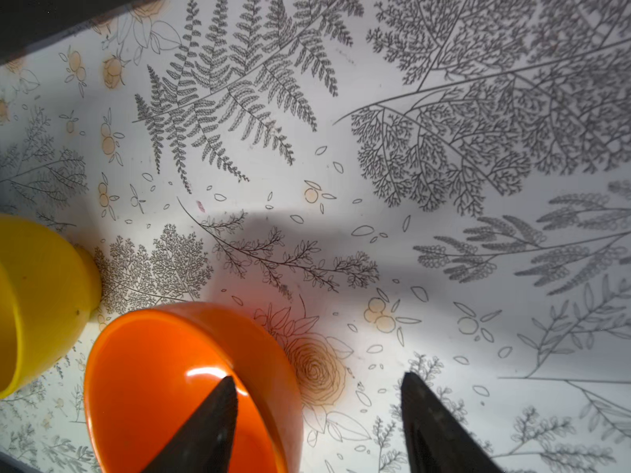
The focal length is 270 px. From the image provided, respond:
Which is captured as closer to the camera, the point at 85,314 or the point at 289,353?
the point at 289,353

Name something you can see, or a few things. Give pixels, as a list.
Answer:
- yellow bowl (8, 302)

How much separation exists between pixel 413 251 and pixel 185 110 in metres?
0.153

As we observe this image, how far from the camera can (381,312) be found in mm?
135

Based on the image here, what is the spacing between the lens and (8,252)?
0.148m

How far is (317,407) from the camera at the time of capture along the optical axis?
154mm

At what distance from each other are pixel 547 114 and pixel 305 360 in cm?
15.6

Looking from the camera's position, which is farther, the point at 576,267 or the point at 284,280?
the point at 284,280

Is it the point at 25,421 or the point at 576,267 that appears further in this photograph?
the point at 25,421

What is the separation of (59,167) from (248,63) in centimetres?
18.4

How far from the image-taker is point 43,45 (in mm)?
200

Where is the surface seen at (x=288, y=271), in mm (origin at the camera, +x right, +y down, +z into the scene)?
(-15, 19, 150)

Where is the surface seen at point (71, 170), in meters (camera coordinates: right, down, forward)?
(-0.189, -0.048, 0.206)

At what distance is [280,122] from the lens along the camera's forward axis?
5.59 inches

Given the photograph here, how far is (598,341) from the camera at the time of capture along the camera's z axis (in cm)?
10.5

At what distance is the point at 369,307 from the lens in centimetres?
13.7

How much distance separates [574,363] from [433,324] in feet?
0.181

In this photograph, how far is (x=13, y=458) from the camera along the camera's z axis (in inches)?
11.73
